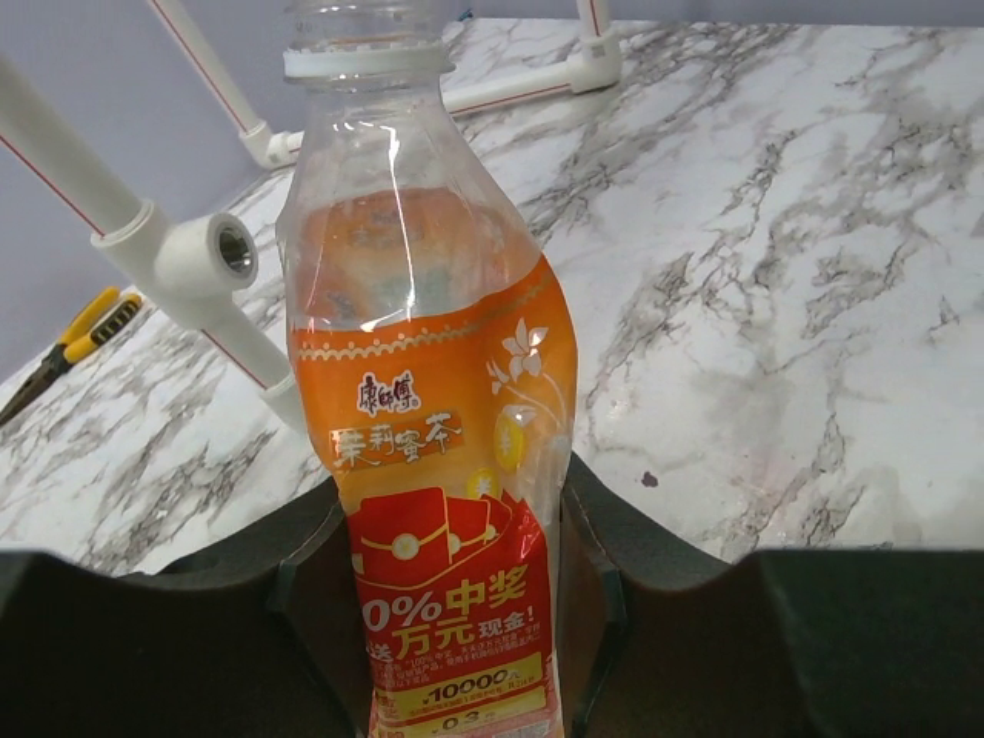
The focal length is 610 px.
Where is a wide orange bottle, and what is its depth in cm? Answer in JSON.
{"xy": [432, 337], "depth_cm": 9.9}
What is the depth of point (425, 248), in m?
0.102
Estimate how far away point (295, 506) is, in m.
0.100
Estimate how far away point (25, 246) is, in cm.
56.0
